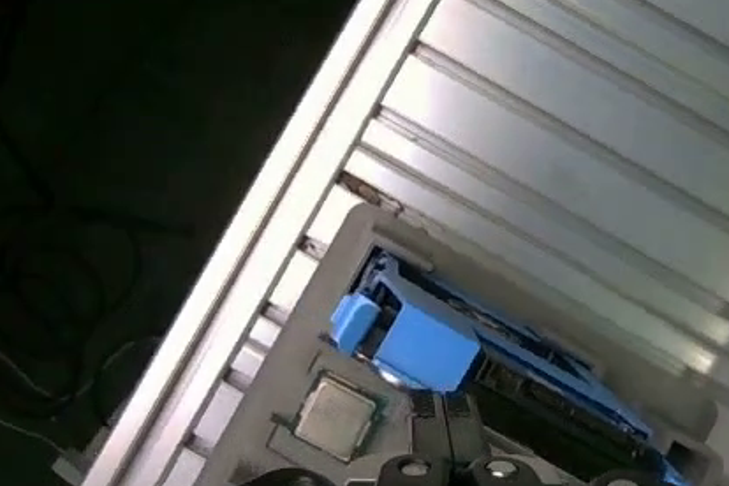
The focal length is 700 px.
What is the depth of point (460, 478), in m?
0.116
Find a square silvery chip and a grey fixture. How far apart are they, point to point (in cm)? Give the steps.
Square silvery chip: pixel (333, 414), depth ≈ 34.3 cm
Grey fixture: pixel (270, 425), depth ≈ 34.6 cm
Gap across the image ≈ 3.2 cm
Depth gap = 34.6 - 34.3 = 0.3 cm
Total distance = √(gap across the image² + depth gap²) = √(3.2² + 0.3²) = 3.2 cm
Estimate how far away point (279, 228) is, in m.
0.368
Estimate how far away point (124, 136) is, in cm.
120.1
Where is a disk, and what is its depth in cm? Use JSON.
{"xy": [430, 344], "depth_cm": 20.8}
